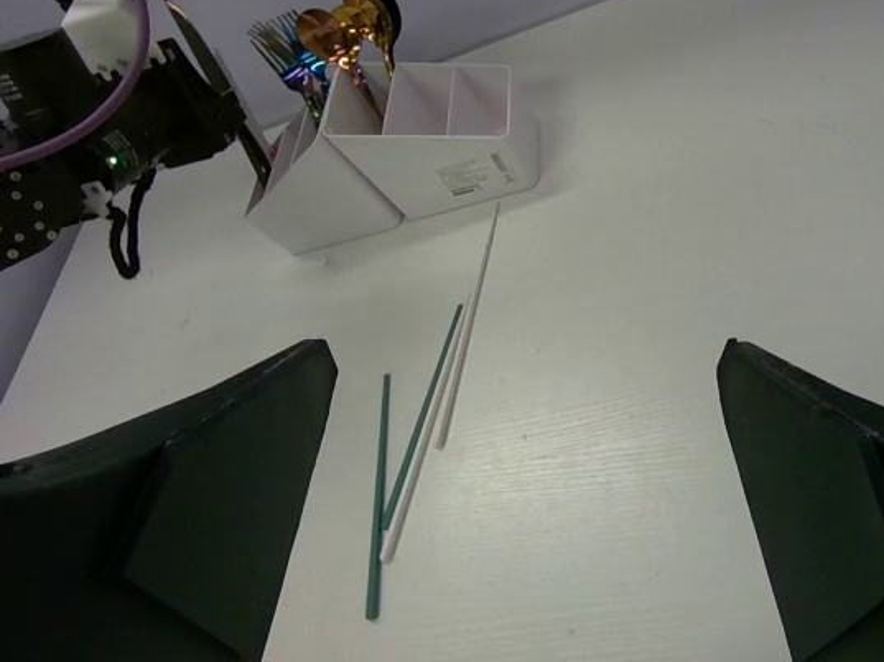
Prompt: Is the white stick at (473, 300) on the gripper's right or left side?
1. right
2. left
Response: 2.

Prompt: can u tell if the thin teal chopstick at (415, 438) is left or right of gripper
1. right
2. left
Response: 2.

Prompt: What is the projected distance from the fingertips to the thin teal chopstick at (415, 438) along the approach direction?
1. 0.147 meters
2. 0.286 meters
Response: 1.

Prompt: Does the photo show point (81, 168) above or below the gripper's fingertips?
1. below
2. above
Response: 2.

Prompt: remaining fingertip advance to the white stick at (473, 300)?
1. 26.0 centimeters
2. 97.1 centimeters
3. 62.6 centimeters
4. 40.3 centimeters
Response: 1.

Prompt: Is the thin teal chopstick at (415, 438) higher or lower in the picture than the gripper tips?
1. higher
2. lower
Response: 2.

